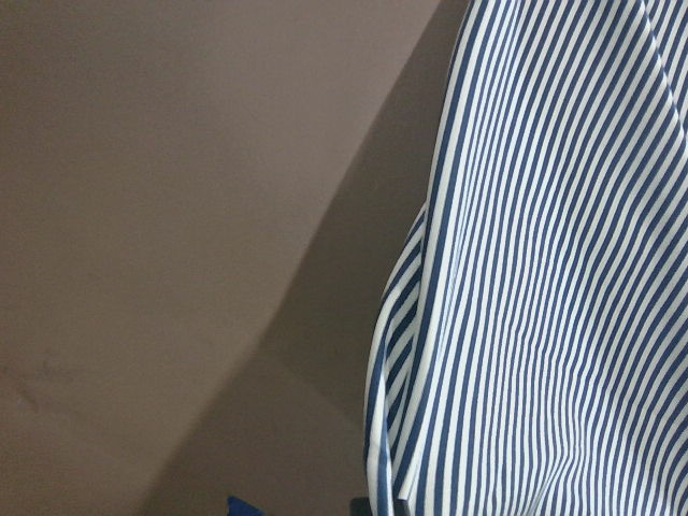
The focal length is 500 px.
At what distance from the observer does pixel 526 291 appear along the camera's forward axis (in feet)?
0.800

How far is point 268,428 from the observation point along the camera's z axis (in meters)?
0.240

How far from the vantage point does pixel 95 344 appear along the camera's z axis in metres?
0.231

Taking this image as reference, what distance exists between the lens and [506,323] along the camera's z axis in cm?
23.8

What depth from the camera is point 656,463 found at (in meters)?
0.254

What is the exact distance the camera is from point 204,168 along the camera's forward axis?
23.8 centimetres

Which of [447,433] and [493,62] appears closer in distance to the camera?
[447,433]

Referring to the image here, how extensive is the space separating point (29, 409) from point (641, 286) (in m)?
0.302

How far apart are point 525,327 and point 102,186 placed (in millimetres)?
211

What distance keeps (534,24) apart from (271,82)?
13.2 cm

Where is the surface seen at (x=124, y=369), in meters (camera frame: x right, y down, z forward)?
(-0.103, 0.050, 0.233)

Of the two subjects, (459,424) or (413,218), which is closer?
(459,424)

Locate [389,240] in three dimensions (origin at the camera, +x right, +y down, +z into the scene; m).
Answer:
(0.022, -0.010, 0.248)

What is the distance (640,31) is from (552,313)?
0.149 m

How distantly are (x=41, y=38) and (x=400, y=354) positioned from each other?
217mm

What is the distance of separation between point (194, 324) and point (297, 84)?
0.412ft

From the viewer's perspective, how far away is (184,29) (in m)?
0.238

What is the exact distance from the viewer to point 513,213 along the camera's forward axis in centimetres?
24.5

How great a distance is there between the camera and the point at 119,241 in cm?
23.3

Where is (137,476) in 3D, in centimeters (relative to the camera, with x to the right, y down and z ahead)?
(-9.7, 10.1, 23.3)

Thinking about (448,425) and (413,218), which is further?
(413,218)
